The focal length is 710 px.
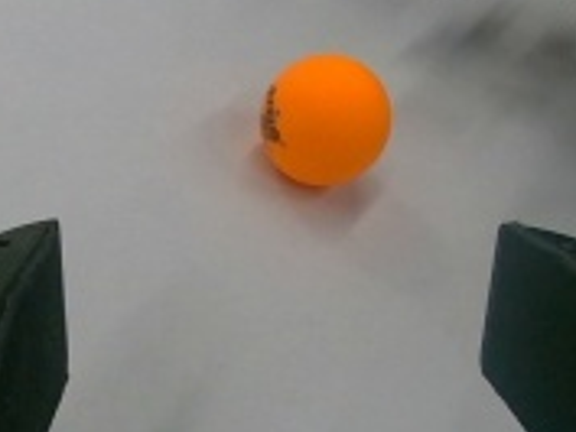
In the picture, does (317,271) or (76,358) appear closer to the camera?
(76,358)

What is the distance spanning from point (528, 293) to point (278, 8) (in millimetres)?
229

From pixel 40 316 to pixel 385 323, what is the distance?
134 mm

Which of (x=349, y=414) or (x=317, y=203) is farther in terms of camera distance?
(x=317, y=203)

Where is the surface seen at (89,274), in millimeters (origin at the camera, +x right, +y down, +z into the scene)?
(-52, 15, 179)

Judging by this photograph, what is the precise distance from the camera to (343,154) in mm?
211

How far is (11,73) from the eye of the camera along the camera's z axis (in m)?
0.220

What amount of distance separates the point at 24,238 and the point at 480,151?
21.8 cm

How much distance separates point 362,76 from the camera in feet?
0.705

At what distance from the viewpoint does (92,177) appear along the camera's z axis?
0.203 m

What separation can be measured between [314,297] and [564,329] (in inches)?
4.57

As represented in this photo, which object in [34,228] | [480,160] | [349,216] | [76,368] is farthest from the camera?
[480,160]

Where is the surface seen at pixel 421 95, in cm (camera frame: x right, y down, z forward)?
(5.2, -4.7, 29.2)

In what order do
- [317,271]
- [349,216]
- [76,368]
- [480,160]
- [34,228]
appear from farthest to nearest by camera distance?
1. [480,160]
2. [349,216]
3. [317,271]
4. [76,368]
5. [34,228]

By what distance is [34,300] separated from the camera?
84mm

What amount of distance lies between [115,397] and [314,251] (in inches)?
3.11

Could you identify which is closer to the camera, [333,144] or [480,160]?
[333,144]

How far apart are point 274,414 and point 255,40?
159 mm

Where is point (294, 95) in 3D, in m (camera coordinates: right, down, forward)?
(0.001, -0.035, 0.209)

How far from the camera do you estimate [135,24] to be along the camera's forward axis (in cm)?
25.9

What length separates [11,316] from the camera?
75 millimetres

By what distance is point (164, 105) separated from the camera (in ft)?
0.769

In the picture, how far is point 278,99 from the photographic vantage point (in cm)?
21.2
